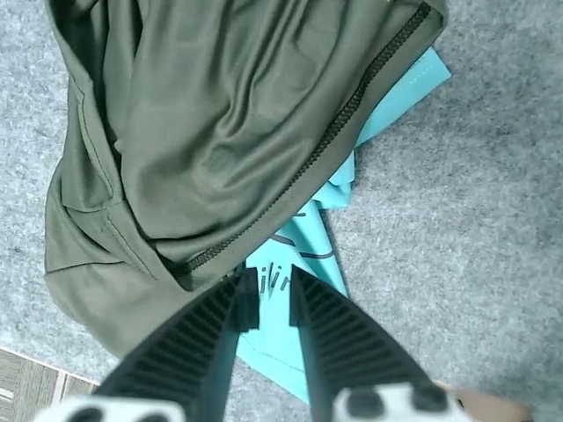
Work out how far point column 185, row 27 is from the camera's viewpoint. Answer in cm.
Close to 17.0 centimetres.
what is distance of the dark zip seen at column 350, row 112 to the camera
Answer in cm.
Around 19.3 centimetres.
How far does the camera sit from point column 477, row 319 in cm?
Looks like 23.9 centimetres.
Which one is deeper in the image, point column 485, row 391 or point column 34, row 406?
My answer is point column 34, row 406.
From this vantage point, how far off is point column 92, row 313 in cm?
Estimated at 24.4 centimetres.
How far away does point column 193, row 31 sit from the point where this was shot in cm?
17.1 centimetres, roughly.
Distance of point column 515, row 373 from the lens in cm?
It's 24.2 centimetres away.
